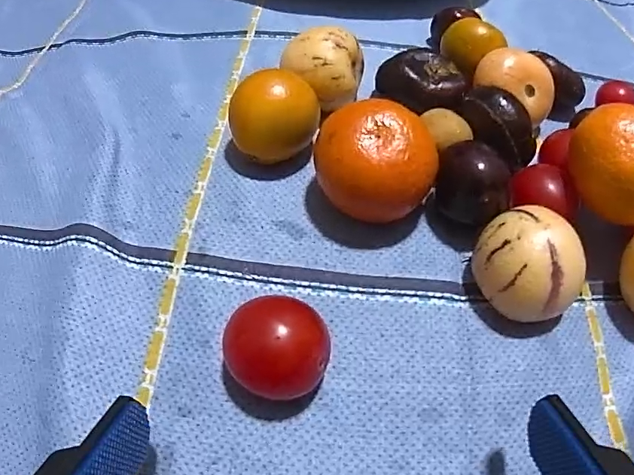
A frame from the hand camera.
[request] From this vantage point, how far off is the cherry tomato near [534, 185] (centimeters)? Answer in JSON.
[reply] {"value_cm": 16.6}
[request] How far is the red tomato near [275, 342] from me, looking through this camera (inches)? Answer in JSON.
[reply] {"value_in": 4.8}
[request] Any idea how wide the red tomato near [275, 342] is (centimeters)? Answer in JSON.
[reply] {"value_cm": 3.0}
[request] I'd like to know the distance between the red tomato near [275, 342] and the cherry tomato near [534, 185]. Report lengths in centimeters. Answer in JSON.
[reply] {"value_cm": 11.6}
